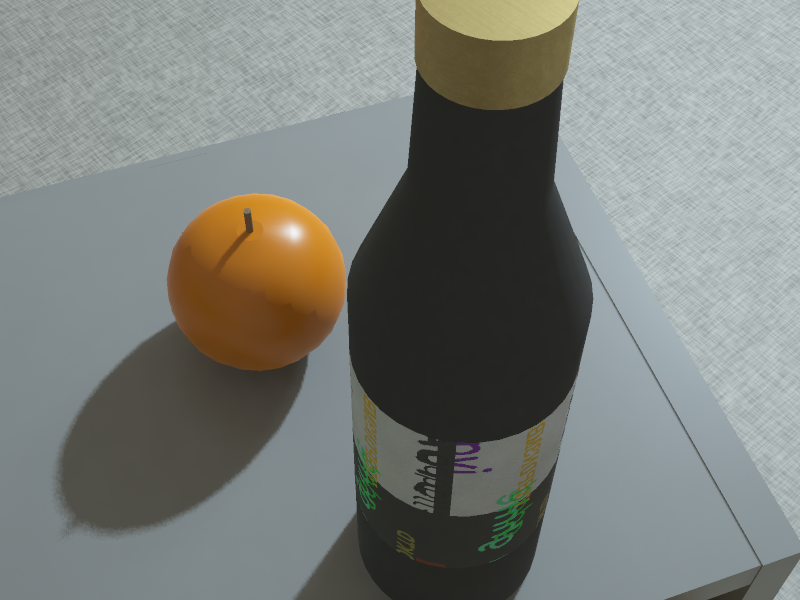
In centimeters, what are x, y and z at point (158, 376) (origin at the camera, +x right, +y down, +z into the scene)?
(-8.8, 2.8, 44.4)

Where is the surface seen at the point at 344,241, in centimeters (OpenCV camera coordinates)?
(-2.2, -2.3, 48.1)

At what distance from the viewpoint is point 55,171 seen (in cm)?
114.1

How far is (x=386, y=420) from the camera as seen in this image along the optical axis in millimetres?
304

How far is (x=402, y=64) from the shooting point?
1.229m

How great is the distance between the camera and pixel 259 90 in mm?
1206

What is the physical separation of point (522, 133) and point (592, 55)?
1044mm

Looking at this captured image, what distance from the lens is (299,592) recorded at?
1.297 ft

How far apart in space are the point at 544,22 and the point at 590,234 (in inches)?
10.79

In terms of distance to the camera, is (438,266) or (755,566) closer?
(438,266)

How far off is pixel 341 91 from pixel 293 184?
72.6cm

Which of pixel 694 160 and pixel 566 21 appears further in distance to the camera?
pixel 694 160

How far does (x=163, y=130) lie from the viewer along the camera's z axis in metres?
1.173

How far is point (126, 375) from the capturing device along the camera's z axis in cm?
44.4

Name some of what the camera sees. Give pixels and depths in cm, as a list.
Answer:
- bottle (468, 310): 26.6 cm

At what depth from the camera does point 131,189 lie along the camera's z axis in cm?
49.6

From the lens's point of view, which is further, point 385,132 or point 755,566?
point 385,132

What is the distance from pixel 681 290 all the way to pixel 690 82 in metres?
0.263
